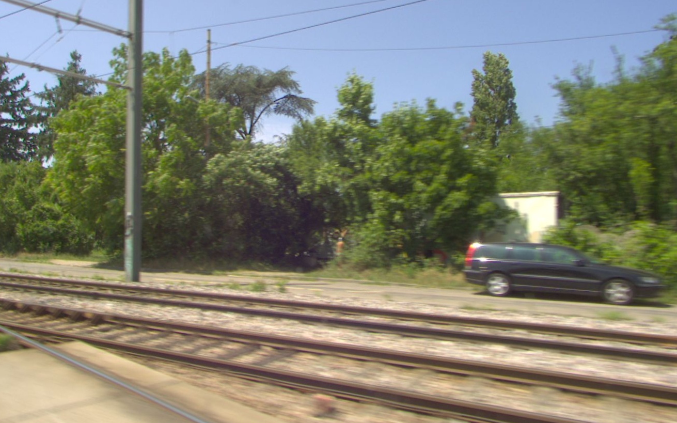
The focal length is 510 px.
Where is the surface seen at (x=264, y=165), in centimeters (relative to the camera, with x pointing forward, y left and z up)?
(2378, 354, 212)

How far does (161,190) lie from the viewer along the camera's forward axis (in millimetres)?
22224

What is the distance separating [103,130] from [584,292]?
1971 centimetres

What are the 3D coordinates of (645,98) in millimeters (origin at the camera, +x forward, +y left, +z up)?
(18666, -10364, 3677)

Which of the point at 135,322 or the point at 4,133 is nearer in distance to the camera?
the point at 135,322

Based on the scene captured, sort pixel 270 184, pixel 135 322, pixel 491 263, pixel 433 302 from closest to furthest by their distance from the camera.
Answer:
pixel 135 322 → pixel 433 302 → pixel 491 263 → pixel 270 184

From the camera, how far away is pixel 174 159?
2151 cm

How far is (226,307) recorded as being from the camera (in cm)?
1020

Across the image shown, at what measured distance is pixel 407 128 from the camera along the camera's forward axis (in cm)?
1993

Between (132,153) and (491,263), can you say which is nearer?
(491,263)

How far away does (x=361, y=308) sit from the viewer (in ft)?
36.3

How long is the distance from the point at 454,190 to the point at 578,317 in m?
8.50

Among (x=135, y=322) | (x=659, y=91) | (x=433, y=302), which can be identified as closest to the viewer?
(x=135, y=322)

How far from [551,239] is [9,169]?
3394 cm

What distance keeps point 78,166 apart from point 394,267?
53.5 ft

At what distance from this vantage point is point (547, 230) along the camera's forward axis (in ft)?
54.8

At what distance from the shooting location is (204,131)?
81.6ft

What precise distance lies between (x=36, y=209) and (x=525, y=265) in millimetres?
29670

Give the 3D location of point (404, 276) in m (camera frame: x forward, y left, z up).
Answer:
(18.61, -2.34, -2.23)

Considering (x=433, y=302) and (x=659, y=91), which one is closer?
(x=433, y=302)

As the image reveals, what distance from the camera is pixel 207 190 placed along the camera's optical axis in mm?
24653

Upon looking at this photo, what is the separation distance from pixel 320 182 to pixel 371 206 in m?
2.54

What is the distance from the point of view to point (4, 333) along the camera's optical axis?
7.52m
